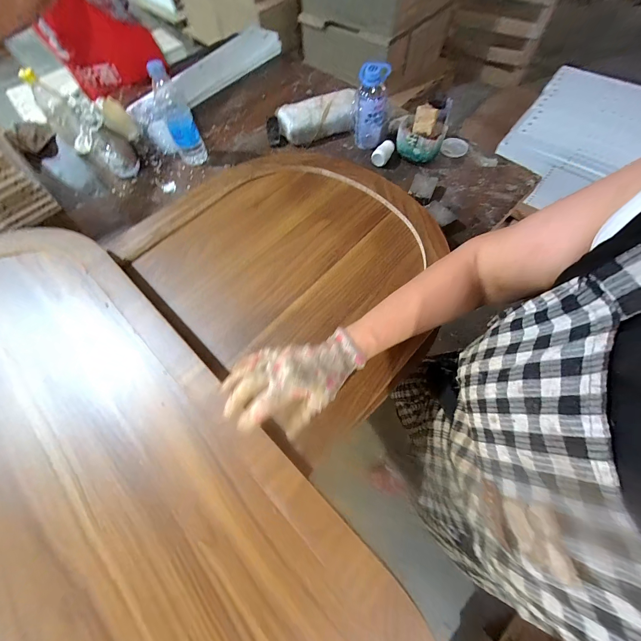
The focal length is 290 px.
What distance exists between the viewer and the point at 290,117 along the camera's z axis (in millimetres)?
746

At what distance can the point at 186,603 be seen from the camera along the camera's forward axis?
313mm

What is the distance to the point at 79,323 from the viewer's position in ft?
1.51

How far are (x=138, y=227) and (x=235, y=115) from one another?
1.614 feet

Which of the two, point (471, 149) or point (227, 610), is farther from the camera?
point (471, 149)

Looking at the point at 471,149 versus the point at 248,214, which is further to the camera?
the point at 471,149

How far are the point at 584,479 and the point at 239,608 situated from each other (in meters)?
0.35

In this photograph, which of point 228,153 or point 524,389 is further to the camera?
point 228,153

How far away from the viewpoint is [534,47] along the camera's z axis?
1638mm

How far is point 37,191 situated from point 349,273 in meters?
0.76

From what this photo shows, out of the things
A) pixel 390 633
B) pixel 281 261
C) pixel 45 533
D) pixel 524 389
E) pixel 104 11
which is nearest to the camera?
pixel 524 389

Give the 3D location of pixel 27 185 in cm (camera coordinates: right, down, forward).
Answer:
(-66.2, -30.5, 66.0)

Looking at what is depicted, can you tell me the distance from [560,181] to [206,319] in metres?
1.57

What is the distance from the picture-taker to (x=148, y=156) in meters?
0.78

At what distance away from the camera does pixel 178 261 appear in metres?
0.55

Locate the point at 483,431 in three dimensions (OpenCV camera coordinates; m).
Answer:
(0.145, 0.099, 0.260)

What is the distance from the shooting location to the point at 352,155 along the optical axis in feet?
2.44

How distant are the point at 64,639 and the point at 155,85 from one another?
3.016 feet

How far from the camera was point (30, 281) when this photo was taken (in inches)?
20.29

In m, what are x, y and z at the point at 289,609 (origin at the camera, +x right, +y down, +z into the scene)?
(-0.032, 0.303, 0.305)

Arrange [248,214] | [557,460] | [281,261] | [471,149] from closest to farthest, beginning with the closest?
[557,460]
[281,261]
[248,214]
[471,149]

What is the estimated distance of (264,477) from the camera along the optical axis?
35.1cm

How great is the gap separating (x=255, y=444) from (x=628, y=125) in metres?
1.84
